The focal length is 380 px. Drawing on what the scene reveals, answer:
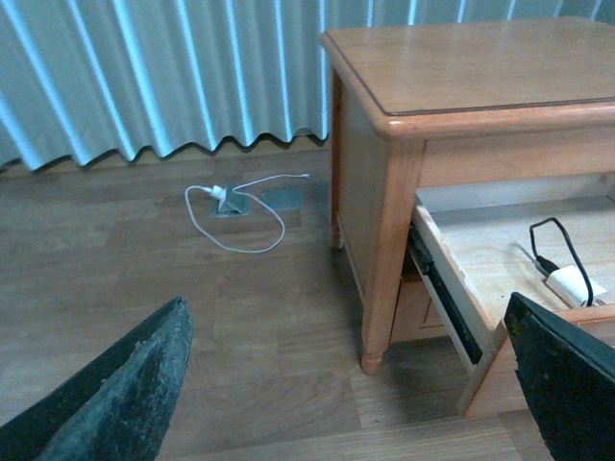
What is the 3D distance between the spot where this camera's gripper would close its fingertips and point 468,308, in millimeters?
297

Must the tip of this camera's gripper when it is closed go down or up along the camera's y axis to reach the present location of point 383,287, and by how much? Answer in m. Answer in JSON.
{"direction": "down", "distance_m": 0.053}

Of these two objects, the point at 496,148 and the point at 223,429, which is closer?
the point at 496,148

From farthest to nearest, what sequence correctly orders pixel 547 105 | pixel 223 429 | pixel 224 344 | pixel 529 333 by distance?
1. pixel 224 344
2. pixel 223 429
3. pixel 547 105
4. pixel 529 333

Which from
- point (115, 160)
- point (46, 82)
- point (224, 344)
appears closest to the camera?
point (224, 344)

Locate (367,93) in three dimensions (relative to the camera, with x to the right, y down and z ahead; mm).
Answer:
(66, -155, 417)

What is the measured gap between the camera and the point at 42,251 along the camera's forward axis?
1004 mm

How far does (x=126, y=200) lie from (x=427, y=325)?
97.7 centimetres

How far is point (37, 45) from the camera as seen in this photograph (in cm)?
108.0

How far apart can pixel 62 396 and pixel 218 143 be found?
1402 millimetres

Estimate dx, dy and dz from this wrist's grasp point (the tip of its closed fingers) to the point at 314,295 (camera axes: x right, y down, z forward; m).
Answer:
(0.007, 0.116, 0.771)

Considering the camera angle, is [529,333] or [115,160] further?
[115,160]

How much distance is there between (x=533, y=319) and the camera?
0.088 meters

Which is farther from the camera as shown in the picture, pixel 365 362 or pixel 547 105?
pixel 365 362

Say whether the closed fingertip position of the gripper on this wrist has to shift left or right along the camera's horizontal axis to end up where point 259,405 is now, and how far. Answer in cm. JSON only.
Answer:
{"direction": "left", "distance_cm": 9.4}

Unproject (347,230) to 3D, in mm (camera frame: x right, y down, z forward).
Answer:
(80, -10, 770)

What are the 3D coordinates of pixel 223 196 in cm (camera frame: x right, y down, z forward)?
(-24.8, -11.7, 113.5)

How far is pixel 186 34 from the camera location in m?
1.106

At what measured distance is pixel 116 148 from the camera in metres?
1.339

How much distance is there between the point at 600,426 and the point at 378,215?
1.340ft

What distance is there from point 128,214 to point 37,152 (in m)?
0.461

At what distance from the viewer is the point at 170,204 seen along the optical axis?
116.2 cm

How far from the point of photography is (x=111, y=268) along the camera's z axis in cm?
95.1

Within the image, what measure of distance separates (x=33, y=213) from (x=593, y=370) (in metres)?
1.376

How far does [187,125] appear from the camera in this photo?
52.29 inches

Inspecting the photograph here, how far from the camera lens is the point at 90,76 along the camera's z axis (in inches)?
45.17

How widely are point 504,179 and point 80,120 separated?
129.0cm
